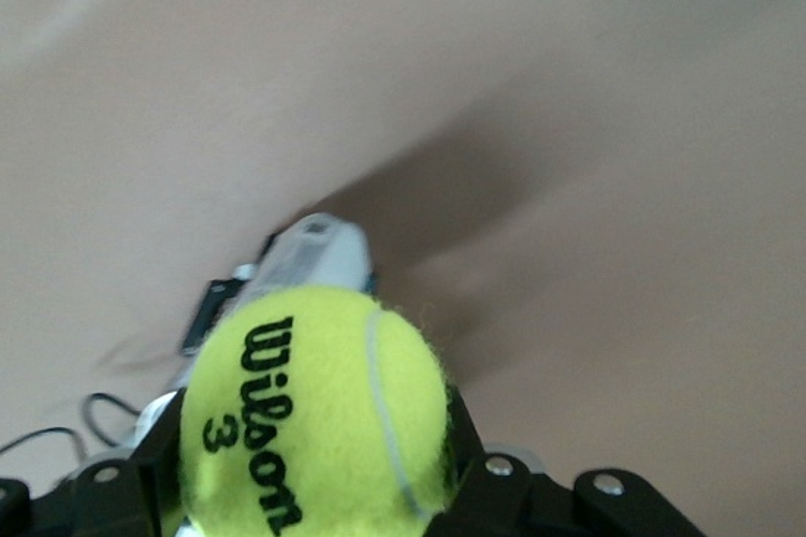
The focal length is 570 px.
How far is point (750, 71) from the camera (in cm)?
32.8
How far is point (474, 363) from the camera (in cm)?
45.3
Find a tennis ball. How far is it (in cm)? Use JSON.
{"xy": [314, 426], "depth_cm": 11.1}
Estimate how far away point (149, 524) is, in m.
0.094
